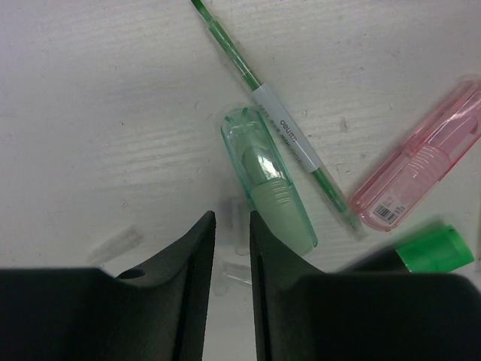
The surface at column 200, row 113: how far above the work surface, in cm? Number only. 0.0
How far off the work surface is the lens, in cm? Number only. 14.3
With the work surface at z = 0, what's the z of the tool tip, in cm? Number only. 1.5
